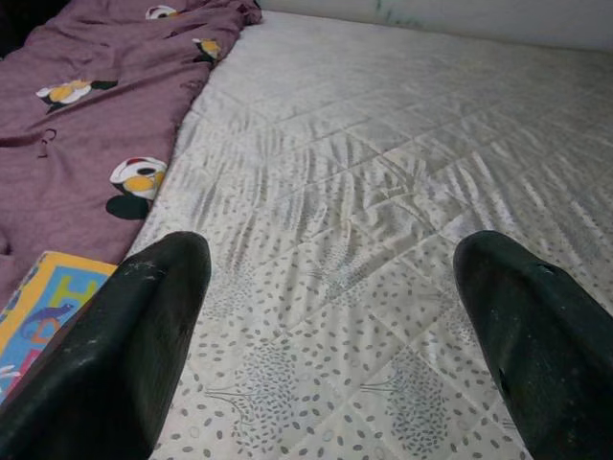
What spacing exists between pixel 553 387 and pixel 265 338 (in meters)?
0.382

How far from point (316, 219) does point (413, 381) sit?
0.255m

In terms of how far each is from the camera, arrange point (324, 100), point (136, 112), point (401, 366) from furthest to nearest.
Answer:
point (324, 100) → point (136, 112) → point (401, 366)

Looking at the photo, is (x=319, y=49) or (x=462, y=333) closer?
(x=462, y=333)

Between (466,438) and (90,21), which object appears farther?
(90,21)

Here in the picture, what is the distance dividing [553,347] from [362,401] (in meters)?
0.354

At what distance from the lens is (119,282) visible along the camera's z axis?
0.069 meters

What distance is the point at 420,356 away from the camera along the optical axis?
1.395ft

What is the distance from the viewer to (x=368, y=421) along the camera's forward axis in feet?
1.220

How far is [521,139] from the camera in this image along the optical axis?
2.615ft

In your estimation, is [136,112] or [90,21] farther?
[90,21]

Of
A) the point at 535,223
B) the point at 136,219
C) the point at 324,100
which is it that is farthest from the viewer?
the point at 324,100

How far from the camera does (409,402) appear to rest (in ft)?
1.273

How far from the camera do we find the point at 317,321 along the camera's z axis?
446 mm

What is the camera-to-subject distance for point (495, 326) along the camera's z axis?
0.268ft

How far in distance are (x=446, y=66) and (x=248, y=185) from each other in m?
0.740

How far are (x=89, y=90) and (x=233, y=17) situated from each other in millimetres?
483

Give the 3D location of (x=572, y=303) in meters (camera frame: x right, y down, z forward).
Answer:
(0.044, 0.012, 0.065)

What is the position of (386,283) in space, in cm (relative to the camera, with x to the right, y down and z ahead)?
(9.8, 6.6, 49.3)

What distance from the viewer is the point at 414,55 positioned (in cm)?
108.1

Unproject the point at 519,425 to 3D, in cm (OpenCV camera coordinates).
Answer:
(4.0, 3.7, 7.4)

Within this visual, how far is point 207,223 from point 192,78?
419 mm

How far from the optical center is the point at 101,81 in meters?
0.747
